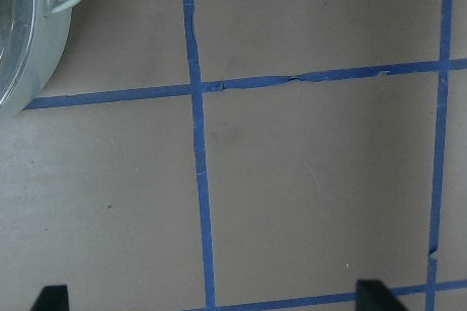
1. The pot @ (46, 30) left of the gripper?
yes
2. How much further along its pointing direction must the tool tip go to reach the level of the pot @ (46, 30)? Tell me briefly.
The pot @ (46, 30) is 0.161 m ahead.
3. Using the camera on the wrist, should the hand be nudged up or down to point right at the pot @ (46, 30)? Tell me briefly.
Move up in the image.
